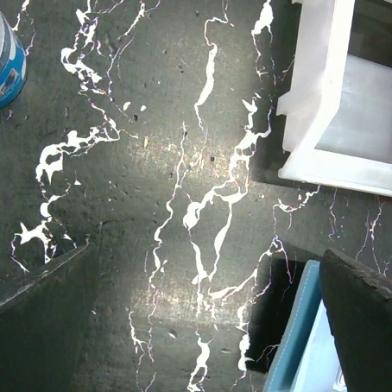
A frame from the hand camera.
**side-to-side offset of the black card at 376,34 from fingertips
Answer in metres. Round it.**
About 0.14 m right, I think.

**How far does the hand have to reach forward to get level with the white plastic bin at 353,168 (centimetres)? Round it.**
11 cm or so.

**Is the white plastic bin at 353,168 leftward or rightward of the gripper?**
Right, I think.

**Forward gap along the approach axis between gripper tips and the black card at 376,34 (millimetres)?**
Around 231 mm forward.

